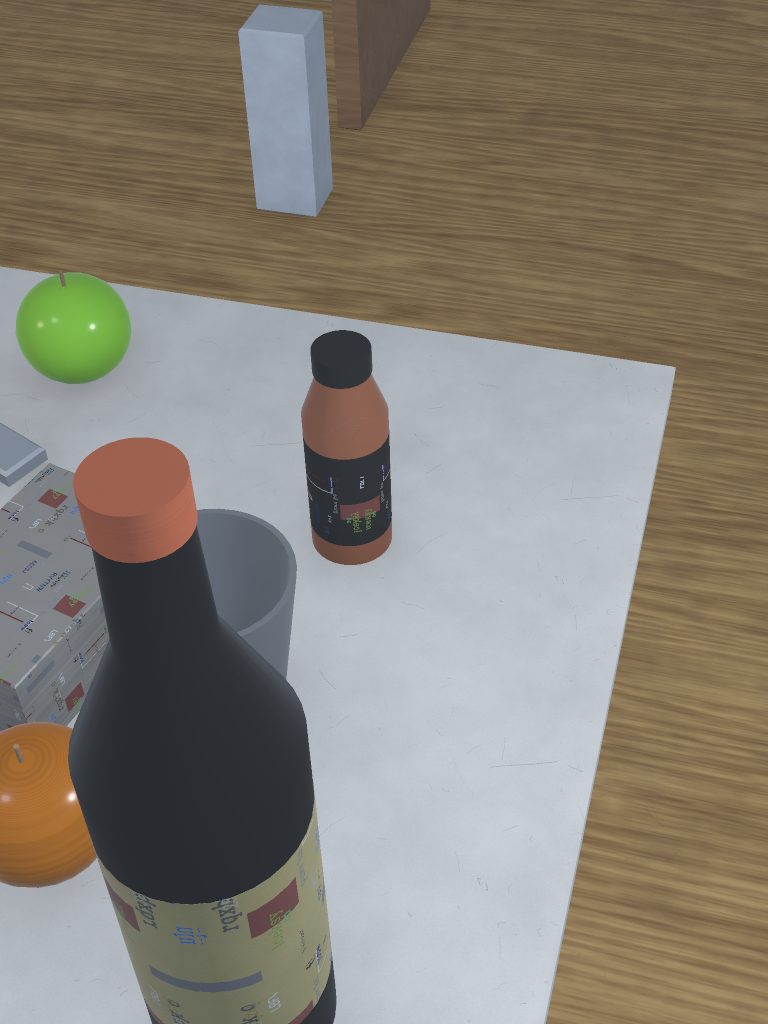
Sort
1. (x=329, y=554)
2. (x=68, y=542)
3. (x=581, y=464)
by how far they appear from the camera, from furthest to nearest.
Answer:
1. (x=581, y=464)
2. (x=329, y=554)
3. (x=68, y=542)

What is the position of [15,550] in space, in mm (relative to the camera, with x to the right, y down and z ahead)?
(-184, 19, 674)

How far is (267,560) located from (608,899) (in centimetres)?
91.8

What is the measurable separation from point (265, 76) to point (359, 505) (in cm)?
166.0

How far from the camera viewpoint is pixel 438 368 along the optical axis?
85.5cm

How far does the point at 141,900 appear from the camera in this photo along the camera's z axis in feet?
1.425

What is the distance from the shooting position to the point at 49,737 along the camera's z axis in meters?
0.582

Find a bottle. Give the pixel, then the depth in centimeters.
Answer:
(347, 451), 67.7 centimeters

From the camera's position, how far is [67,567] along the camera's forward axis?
2.182ft

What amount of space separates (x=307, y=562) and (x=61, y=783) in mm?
213

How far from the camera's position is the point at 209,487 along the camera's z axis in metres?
0.783

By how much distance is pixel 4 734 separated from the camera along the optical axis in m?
0.587

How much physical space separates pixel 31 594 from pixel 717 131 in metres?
2.185

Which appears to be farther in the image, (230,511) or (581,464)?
(581,464)

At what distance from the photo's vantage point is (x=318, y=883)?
0.478 m

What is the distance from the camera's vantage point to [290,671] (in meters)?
0.685

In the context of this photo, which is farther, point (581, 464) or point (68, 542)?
point (581, 464)

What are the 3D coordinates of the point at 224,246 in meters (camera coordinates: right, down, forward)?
(-0.273, -0.454, 2.310)
